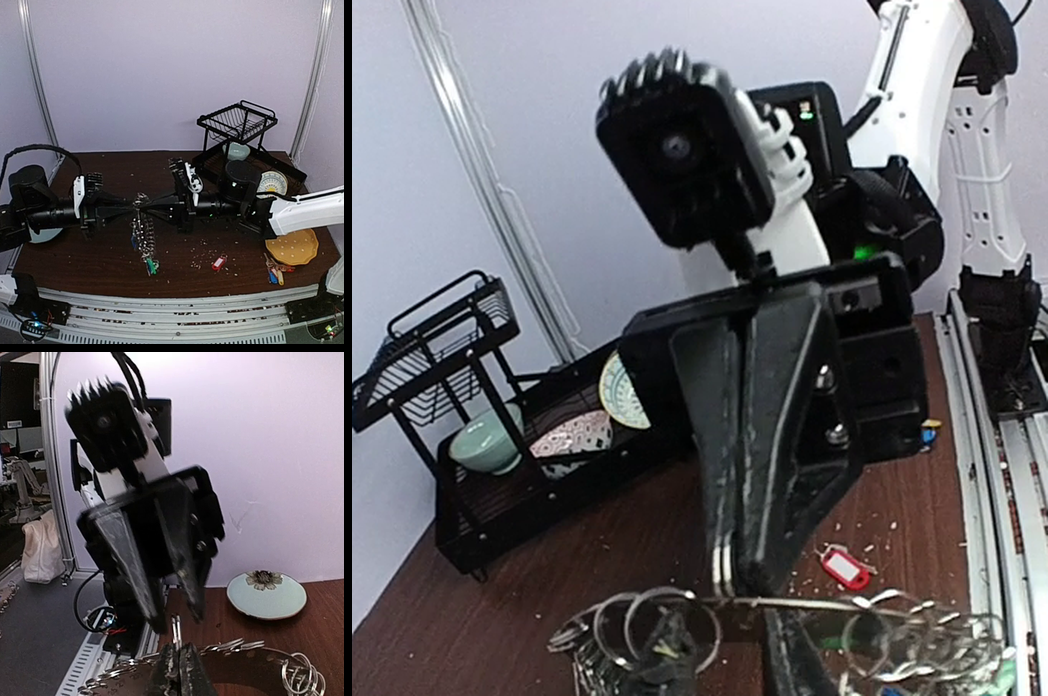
(1) what is the distance from camera to the spot at pixel (487, 110) minus the distance to the spot at pixel (657, 579)
Solution: 33.4 cm
(2) I'd like the distance from the camera to the spot at pixel (676, 317).
Solution: 16.8 cm
(3) Which one is deeper in the image, the spot at pixel (573, 352) or the spot at pixel (929, 476)?
Solution: The spot at pixel (573, 352)
(4) the depth at the spot at pixel (545, 465)?
Solution: 54.2 cm
(5) The spot at pixel (843, 522) — depth?
Solution: 45.6 cm
